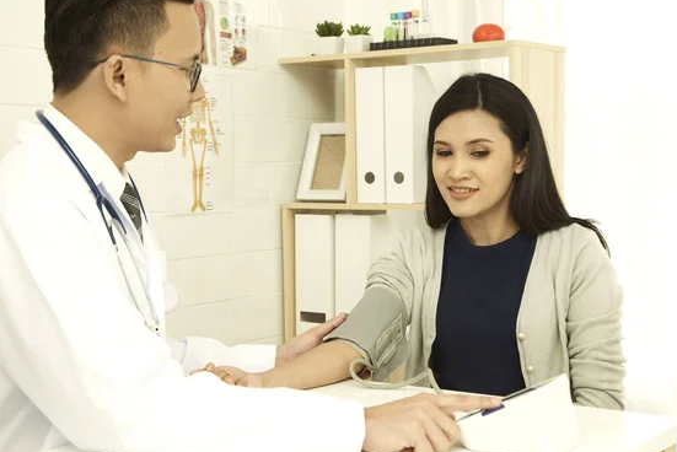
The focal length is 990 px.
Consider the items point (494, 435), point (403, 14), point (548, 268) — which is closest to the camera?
point (494, 435)

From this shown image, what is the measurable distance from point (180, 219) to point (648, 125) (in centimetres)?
172

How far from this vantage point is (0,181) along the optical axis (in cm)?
144

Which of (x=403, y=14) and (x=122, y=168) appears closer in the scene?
(x=122, y=168)

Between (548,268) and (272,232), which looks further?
(272,232)

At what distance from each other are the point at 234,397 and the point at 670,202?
264 centimetres

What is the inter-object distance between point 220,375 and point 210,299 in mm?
1766

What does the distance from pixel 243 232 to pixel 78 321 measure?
234cm

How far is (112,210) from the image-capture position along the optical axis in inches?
63.1

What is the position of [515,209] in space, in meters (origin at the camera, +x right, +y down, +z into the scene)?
(0.42, -0.04, 2.34)

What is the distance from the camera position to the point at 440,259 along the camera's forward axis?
238 cm

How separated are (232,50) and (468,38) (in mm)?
992

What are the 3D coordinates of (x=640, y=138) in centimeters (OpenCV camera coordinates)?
(111, -32, 364)

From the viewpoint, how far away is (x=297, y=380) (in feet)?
6.01

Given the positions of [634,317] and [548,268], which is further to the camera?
[634,317]

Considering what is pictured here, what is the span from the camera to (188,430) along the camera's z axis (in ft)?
4.27

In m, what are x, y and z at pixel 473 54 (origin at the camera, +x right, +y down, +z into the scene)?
(0.47, -0.59, 3.42)

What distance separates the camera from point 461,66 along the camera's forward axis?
155 inches

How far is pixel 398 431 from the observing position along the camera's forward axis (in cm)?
135

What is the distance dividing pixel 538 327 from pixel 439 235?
1.18ft

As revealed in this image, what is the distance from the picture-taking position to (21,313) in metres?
1.36

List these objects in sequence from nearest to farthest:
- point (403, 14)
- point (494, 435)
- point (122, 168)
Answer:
point (494, 435) < point (122, 168) < point (403, 14)

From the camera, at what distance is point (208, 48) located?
3472 mm
